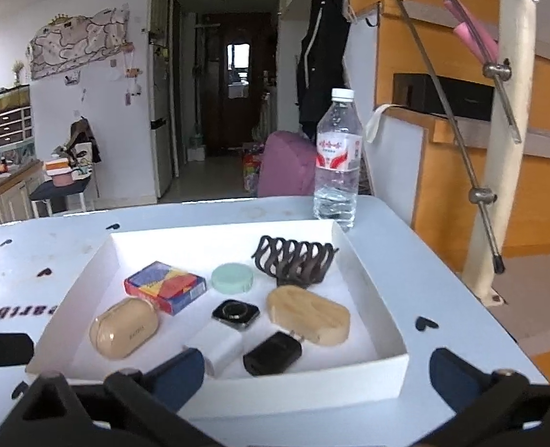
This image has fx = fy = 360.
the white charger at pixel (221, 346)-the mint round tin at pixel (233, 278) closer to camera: white charger
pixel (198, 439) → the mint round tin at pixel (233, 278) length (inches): 14.4
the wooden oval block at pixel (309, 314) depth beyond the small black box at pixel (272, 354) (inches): 1.8
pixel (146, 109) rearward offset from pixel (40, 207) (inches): 17.9
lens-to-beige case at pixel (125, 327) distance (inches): 12.0
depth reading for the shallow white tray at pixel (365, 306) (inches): 13.9
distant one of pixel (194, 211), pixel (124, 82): pixel (124, 82)
